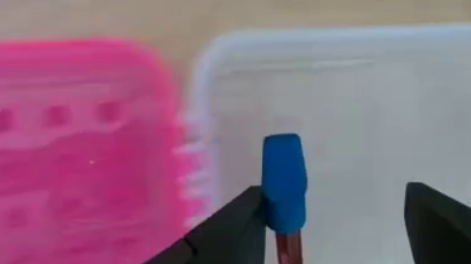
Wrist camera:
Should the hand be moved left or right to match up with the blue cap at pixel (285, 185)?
left

